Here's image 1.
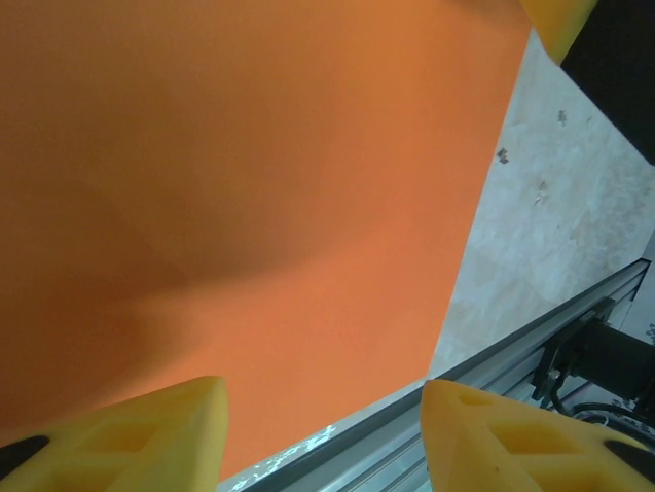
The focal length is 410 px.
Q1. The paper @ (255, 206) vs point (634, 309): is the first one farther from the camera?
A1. no

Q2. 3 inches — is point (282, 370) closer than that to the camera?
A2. no

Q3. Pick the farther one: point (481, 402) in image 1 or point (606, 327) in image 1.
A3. point (606, 327) in image 1

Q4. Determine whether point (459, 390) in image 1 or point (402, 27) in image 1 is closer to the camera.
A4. point (459, 390) in image 1

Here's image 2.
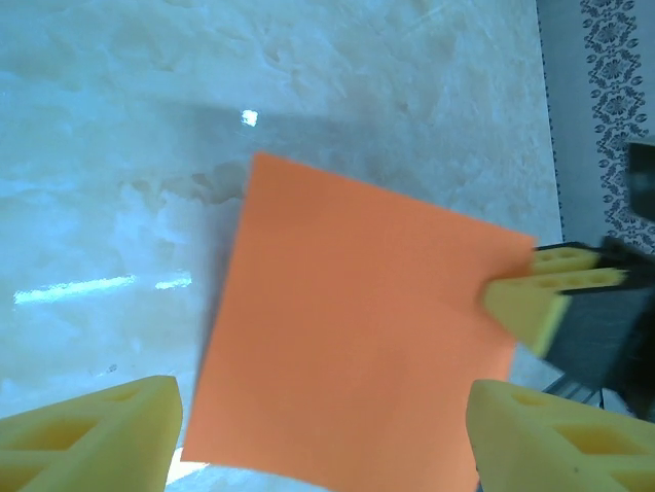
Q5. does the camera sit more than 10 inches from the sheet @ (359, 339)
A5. no

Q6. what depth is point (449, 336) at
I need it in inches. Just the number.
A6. 8.2

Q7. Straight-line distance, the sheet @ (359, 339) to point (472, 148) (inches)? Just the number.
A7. 14.0

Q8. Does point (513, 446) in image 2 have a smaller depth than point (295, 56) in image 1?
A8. yes

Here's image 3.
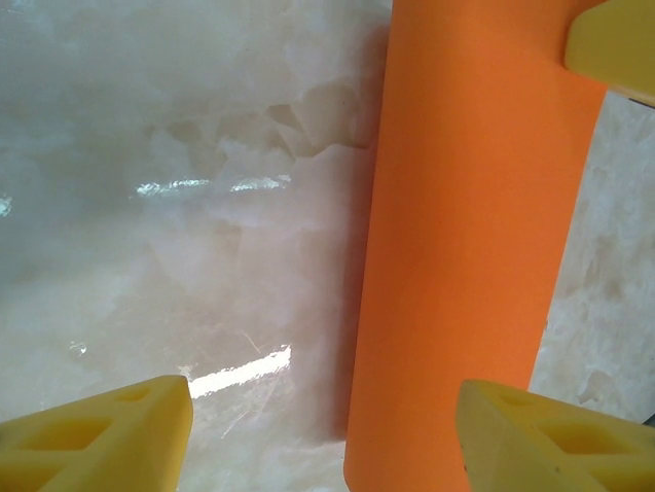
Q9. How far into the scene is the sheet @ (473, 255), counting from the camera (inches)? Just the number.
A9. 5.2

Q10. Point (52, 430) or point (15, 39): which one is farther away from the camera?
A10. point (15, 39)

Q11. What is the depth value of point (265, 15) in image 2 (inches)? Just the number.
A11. 11.7

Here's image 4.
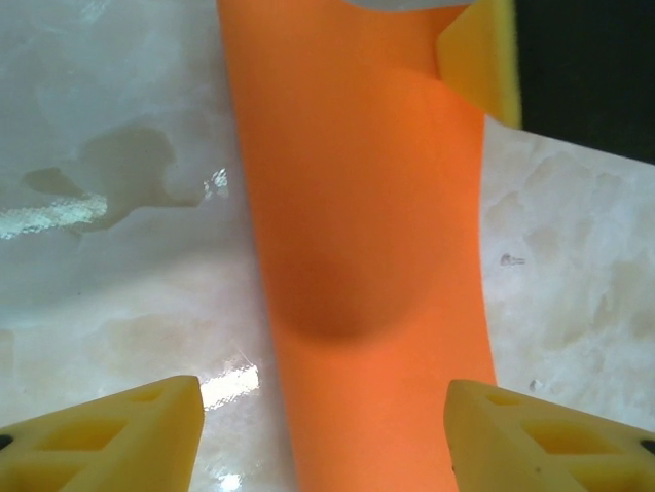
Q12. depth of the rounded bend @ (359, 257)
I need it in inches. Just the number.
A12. 5.7

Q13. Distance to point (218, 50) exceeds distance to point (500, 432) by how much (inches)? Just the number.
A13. 2.2

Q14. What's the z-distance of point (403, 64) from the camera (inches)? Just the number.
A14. 5.3

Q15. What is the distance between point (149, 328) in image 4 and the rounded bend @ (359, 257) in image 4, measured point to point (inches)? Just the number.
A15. 2.9

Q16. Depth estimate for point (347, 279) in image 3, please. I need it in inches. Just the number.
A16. 7.0

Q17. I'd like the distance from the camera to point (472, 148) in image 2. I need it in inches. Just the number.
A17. 19.1

